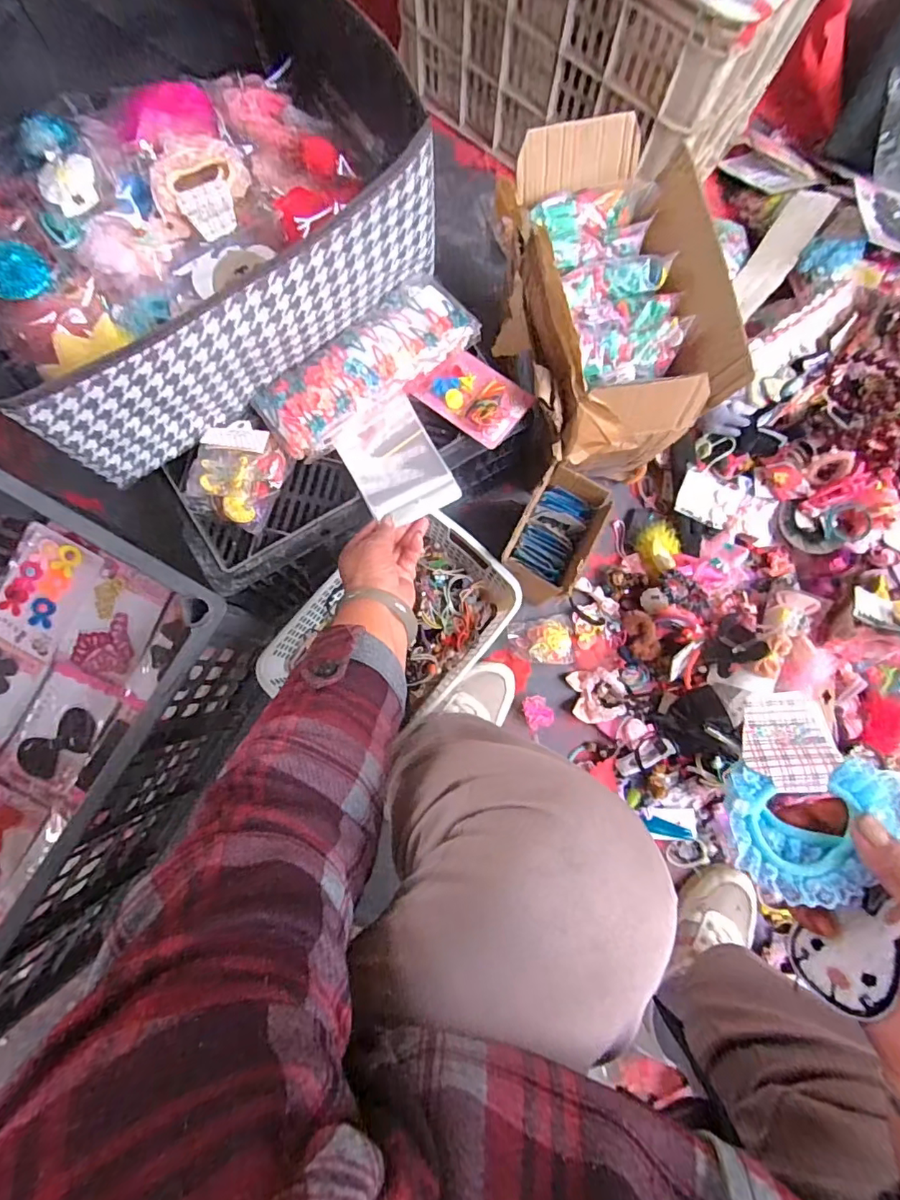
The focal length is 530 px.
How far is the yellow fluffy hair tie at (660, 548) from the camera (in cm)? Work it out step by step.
Edge pixels: (648, 525), (669, 571)
Real size ≈ 6.9 cm
Apparent size = sqrt((669 - 648)^2 + (571 - 525)^2) = 51 px
Depth = focal length * real size / apparent size = 530 * 6.9 / 51 = 71.7 cm
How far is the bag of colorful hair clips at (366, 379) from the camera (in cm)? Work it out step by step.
Edge pixels: (275, 434), (455, 299)
Real size ≈ 23.0 cm
Apparent size = sqrt((455 - 275)^2 + (434 - 299)^2) = 225 px
Depth = focal length * real size / apparent size = 530 * 23.0 / 225 = 54.2 cm
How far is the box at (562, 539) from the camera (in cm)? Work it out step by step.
Edge pixels: (588, 478), (525, 603)
Real size ≈ 18.1 cm
Apparent size = sqrt((588 - 525)^2 + (603 - 478)^2) = 140 px
Depth = focal length * real size / apparent size = 530 * 18.1 / 140 = 68.5 cm
